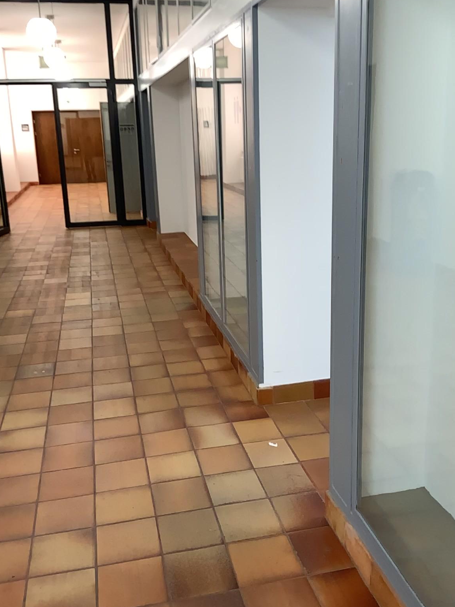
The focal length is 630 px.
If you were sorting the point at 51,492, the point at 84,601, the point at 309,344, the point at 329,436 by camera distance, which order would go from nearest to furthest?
the point at 84,601, the point at 329,436, the point at 51,492, the point at 309,344

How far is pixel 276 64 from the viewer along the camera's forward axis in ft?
10.7

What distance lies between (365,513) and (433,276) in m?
0.95

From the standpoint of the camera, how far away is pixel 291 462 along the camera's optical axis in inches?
120

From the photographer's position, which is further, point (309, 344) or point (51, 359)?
point (51, 359)

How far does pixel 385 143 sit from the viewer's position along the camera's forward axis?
86.1 inches

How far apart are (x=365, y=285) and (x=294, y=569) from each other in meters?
1.07

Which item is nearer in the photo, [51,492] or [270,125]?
[51,492]

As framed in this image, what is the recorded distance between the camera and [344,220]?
2195 millimetres

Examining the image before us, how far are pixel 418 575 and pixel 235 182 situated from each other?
9.14 ft

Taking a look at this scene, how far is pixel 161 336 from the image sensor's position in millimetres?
4814

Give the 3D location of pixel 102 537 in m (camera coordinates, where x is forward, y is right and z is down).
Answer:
(2.53, -0.50, 0.93)

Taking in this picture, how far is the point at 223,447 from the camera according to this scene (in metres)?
3.19

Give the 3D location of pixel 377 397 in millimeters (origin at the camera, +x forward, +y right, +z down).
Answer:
(2459, 586, 370)

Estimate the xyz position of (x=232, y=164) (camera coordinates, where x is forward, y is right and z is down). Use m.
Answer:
(4.28, 0.03, -0.95)

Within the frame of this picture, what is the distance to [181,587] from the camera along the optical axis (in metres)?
2.25

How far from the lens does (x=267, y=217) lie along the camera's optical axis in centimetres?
346

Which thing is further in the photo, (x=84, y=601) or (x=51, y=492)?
(x=51, y=492)

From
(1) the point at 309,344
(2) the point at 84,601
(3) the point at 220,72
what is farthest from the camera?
(3) the point at 220,72

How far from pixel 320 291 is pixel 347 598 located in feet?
5.79

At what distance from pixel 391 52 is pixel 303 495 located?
1.83 metres

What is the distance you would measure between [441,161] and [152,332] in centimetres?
306

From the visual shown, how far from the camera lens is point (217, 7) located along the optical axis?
3.61m
